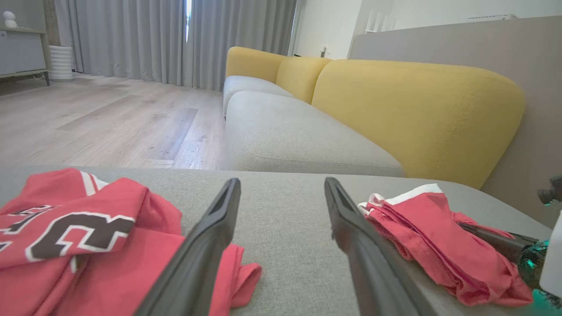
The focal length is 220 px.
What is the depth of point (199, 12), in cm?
283.2
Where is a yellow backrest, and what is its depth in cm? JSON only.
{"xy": [437, 112], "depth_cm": 66.6}
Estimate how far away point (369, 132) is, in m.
0.962
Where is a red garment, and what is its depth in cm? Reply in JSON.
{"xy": [412, 218], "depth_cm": 24.1}
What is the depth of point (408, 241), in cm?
21.6
